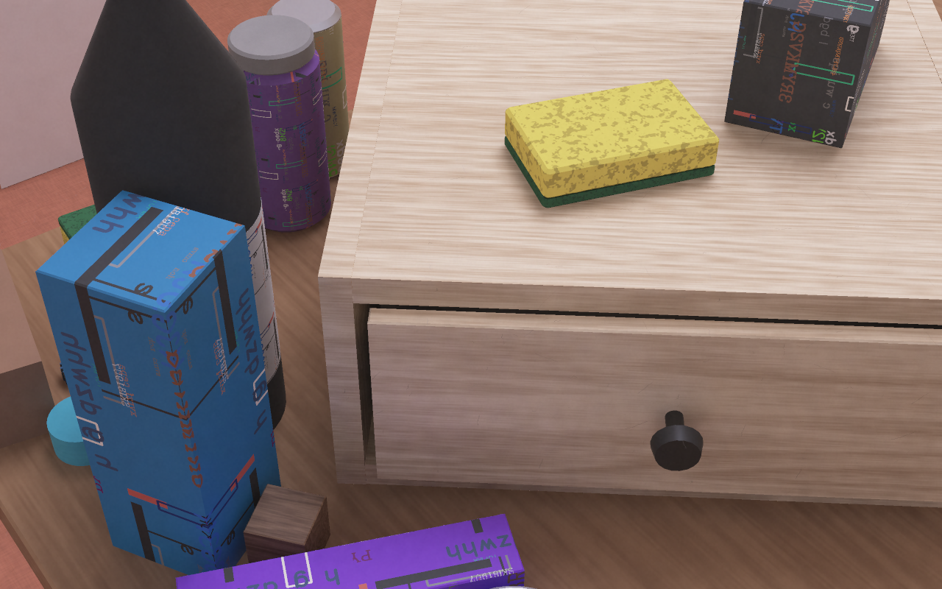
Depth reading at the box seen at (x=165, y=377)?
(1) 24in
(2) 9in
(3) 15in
1

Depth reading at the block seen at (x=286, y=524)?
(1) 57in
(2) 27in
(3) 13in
2

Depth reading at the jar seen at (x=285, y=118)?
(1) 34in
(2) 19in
1

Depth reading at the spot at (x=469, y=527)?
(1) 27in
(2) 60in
1

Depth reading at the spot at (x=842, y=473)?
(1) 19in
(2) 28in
2

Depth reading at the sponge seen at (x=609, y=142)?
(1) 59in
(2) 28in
2

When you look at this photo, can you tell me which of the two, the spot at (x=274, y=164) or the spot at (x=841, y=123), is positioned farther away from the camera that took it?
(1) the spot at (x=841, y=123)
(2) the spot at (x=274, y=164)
2

